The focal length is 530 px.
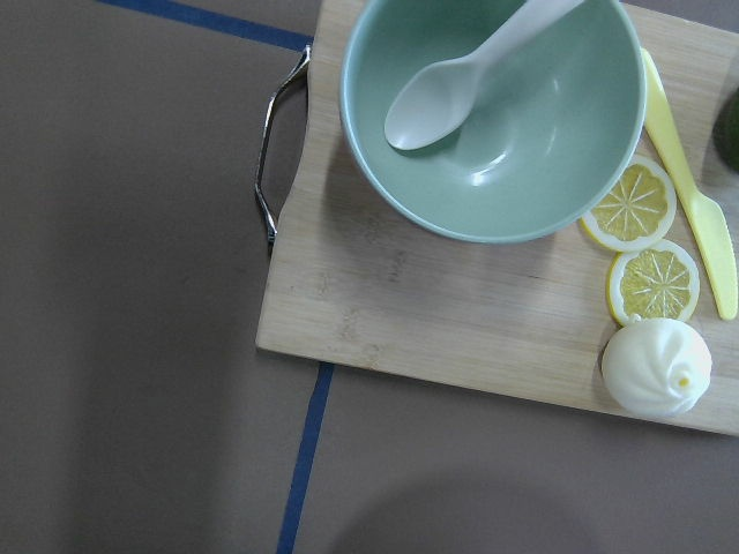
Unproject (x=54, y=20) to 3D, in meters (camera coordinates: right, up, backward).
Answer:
(-0.179, 0.145, -0.300)

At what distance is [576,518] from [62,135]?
0.389 metres

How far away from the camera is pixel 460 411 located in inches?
12.95

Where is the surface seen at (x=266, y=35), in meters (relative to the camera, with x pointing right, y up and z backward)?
(-0.060, 0.138, -0.306)

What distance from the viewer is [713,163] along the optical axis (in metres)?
0.324

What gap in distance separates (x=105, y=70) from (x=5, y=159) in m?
0.076

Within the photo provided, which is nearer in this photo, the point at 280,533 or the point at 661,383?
the point at 661,383

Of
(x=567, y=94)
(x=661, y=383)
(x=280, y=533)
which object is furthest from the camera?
(x=280, y=533)

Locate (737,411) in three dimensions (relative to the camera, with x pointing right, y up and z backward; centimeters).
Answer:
(23.4, -8.7, -33.7)

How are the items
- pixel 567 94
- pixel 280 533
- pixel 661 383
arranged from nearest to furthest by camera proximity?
pixel 567 94, pixel 661 383, pixel 280 533

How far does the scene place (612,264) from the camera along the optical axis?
0.322m

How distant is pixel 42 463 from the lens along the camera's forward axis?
31.2cm

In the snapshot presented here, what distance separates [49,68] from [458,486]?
34.6cm

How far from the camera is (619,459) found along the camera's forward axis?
33.9cm

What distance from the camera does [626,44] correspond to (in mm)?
242

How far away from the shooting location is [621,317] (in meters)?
0.322

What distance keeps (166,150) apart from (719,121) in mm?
331

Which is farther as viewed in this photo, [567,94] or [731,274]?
[731,274]

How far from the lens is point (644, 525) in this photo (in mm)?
344

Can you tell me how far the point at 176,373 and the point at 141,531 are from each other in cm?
9.9

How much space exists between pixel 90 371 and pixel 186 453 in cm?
7.4

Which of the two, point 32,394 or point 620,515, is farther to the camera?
point 620,515

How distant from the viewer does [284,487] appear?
324 mm
